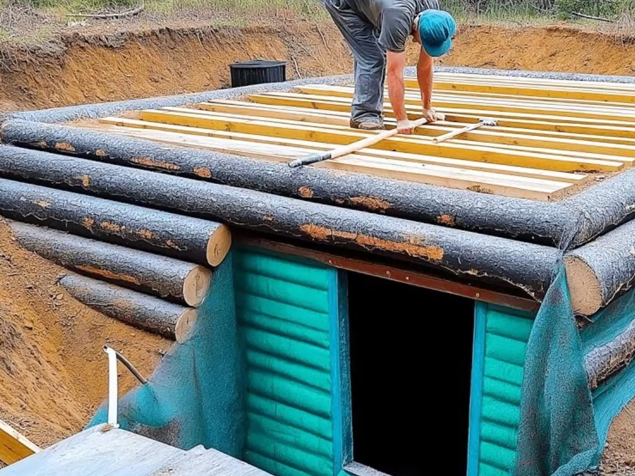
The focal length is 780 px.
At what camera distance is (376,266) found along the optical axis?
4.22 meters

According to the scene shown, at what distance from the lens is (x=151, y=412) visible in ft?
15.2

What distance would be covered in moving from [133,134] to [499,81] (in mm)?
4006

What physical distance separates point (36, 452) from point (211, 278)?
6.62 feet

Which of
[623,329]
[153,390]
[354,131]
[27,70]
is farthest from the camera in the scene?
[27,70]

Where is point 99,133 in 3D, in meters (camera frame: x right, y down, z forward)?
(-1.54, -0.74, 5.61)

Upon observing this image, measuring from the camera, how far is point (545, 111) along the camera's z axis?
6035 mm

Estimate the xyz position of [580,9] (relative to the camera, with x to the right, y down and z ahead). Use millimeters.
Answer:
(4954, -4311, 14452)

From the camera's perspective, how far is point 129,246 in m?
5.08

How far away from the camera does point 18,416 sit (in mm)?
4319

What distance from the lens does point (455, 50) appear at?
13176 mm

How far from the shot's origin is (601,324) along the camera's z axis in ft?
11.9

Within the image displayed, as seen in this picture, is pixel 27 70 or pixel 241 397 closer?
pixel 241 397

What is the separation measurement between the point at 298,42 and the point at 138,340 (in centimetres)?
811

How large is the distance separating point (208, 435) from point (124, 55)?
595cm

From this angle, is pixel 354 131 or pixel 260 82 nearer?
pixel 354 131

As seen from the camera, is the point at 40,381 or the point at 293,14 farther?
the point at 293,14

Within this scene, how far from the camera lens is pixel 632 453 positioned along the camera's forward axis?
3.59 m

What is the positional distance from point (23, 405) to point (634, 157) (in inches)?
150

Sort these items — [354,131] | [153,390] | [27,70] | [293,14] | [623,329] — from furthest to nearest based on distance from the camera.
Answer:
[293,14] > [27,70] > [354,131] > [153,390] > [623,329]

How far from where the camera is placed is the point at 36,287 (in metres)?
5.37

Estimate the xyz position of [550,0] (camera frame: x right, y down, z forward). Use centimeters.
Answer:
(509, -519, 1677)

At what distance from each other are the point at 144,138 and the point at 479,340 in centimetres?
288
